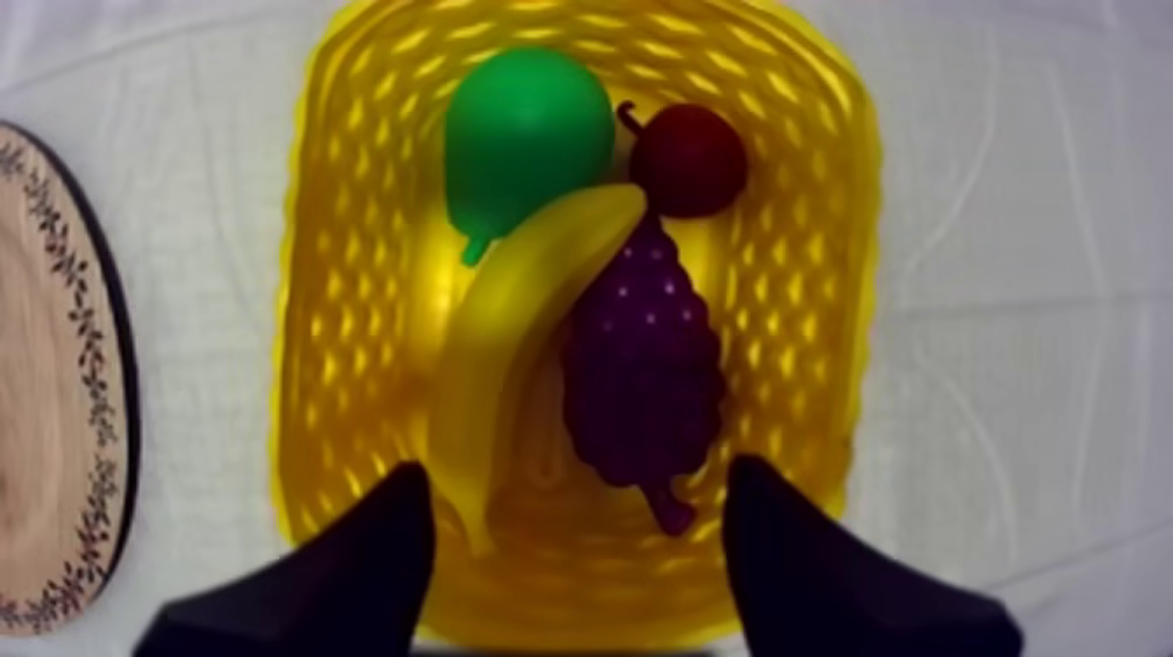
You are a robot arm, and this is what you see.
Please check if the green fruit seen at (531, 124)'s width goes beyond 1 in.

yes

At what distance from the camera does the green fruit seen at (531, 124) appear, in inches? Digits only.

8.9

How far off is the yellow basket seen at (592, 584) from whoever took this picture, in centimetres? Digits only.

23.9

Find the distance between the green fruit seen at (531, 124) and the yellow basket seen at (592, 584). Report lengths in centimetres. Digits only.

16.7

